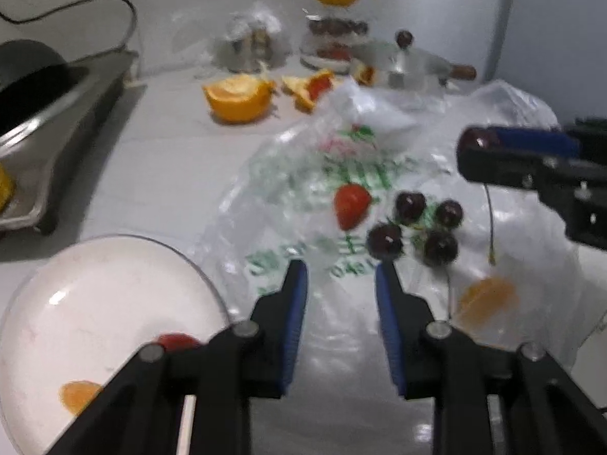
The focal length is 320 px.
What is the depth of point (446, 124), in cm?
28.7
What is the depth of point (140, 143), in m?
0.338
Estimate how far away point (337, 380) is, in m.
0.161
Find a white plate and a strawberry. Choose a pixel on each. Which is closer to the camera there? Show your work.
White plate: pixel (99, 308), depth ≈ 16.3 cm
Strawberry: pixel (352, 206), depth ≈ 24.9 cm
Comparison: 16.3 < 24.9
Answer: white plate
